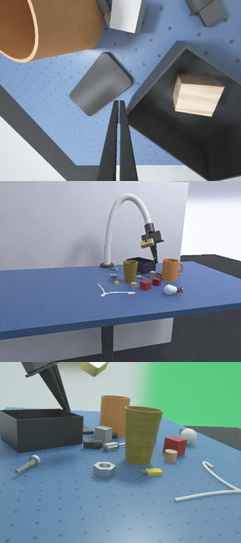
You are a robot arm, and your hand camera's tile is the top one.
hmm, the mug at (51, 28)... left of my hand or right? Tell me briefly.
To grasp the mug at (51, 28), the jaws have to slide left.

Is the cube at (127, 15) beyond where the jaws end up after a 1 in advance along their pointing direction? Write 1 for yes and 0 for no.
1

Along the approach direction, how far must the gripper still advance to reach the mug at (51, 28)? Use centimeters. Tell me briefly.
The approach-axis offset between the TCP and the mug at (51, 28) is 0.9 cm.

